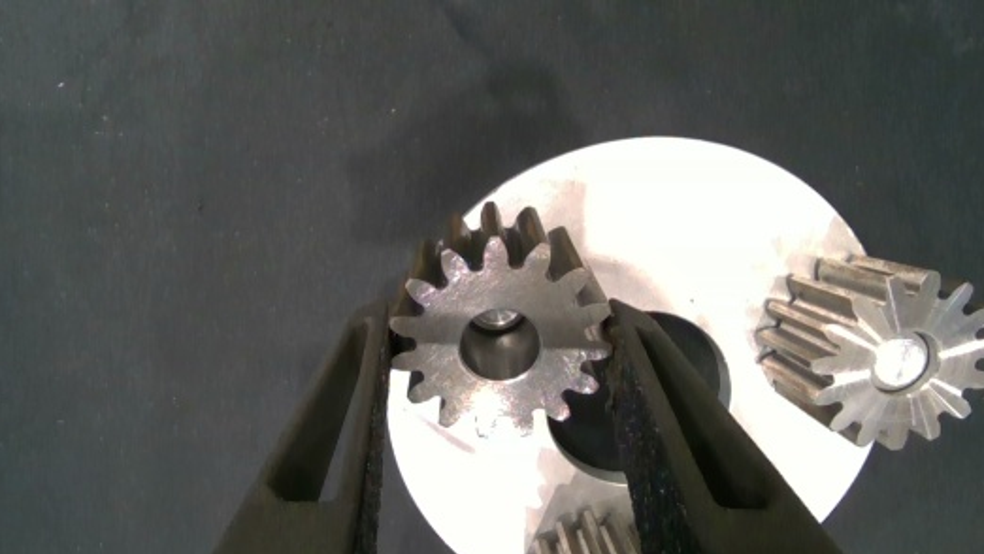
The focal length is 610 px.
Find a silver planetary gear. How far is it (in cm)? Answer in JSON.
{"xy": [873, 347], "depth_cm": 13.4}
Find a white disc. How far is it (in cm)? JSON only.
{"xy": [694, 223], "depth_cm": 15.2}
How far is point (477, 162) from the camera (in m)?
0.16
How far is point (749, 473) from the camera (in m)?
0.08
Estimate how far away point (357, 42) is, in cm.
14.9
